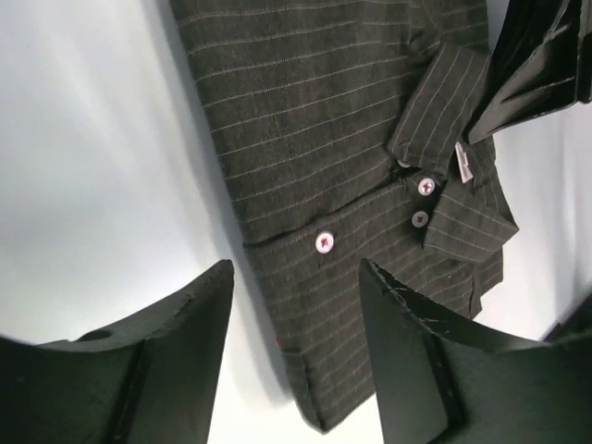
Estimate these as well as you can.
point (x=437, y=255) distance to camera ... 0.280 m
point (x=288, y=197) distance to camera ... 0.200 m
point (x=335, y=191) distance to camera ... 0.218 m
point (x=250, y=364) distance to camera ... 0.230 m
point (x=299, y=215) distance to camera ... 0.207 m
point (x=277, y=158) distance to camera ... 0.192 m
